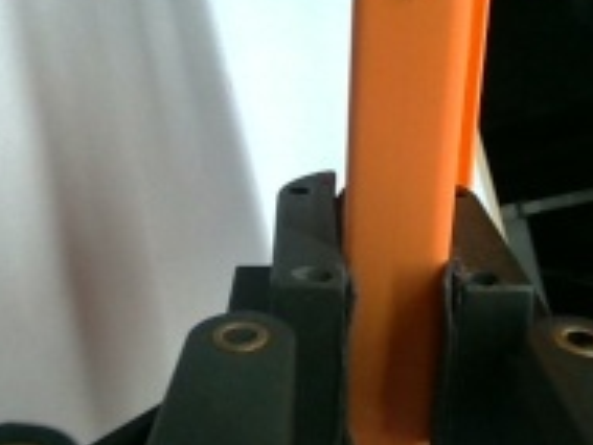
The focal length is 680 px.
[request] Estimate depth: the spot at (287, 387). (Unit: centimetres) Tell me briefly.
[reply] It's roughly 6.4 cm from the lens.
[request] Let me know the depth of the spot at (381, 108). (Unit: centimetres) Tell me briefly.
[reply] Maybe 7.4 cm.
[request] the camera and the spot at (155, 57) more than 40 cm apart? (Y/N)
[reply] N.
[request] Let me check the distance from the spot at (287, 387) to the spot at (381, 108). (Unit: centimetres) Tell me briefly.
[reply] I get 3.1 cm.
